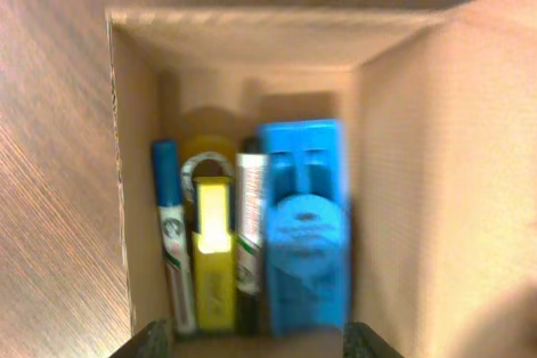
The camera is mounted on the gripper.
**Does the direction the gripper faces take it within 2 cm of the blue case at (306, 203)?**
Nope.

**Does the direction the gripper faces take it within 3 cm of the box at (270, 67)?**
Nope.

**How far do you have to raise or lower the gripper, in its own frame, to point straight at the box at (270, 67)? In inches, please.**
Up: 2.0 in.

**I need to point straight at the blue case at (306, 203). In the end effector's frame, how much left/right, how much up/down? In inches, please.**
Right: 1.2 in and down: 1.1 in.

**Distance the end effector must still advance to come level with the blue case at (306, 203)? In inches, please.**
~5.7 in.

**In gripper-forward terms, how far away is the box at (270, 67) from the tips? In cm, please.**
~18.9 cm.

